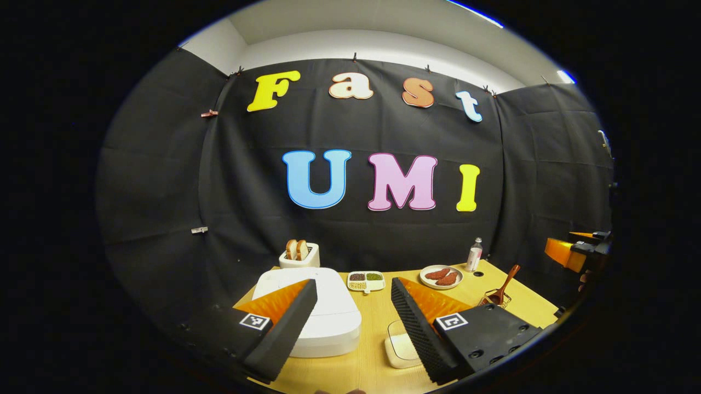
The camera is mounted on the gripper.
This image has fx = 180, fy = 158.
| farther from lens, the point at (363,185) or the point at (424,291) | The point at (363,185). |
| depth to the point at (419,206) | 82.4 cm. |
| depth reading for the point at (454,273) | 64.1 cm. |
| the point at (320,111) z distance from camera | 77.4 cm. |
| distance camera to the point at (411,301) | 9.5 cm. |
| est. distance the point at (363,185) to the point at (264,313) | 76.8 cm. |
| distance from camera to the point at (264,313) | 7.4 cm. |
